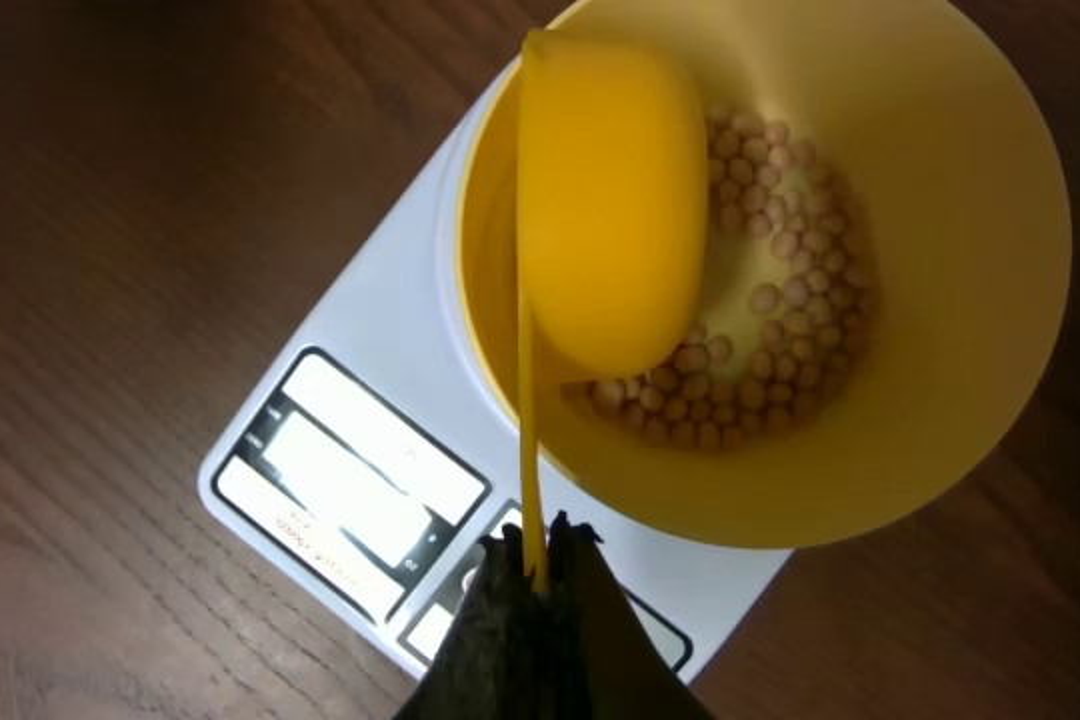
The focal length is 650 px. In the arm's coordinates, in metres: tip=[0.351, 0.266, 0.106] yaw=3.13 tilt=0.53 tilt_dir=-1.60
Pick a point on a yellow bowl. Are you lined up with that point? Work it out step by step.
Yellow bowl: pixel (971, 301)
Spot straight below the gripper: (520, 510)
Gap right in the picture ≈ 0.095 m
Gap up in the picture ≈ 0.050 m
Picture right, in the arm's axes = (cos(yaw), sin(yaw)) = (cos(3.13), sin(3.13)) = (-1.000, 0.012)
Picture up, in the arm's axes = (-sin(yaw), cos(yaw)) = (-0.012, -1.000)
Move = gap right × picture right + gap up × picture up = 0.095 × (-1.000, 0.012) + 0.050 × (-0.012, -1.000) = (-0.096, -0.049) m
Goal = tip + move = (0.351, 0.266) + (-0.096, -0.049) = (0.255, 0.217) m
Length of the move = √((-0.096)² + (-0.049)²) = 0.108 m
Lined up (within 0.02 m)? 0.108 ≥ 0.02, so no
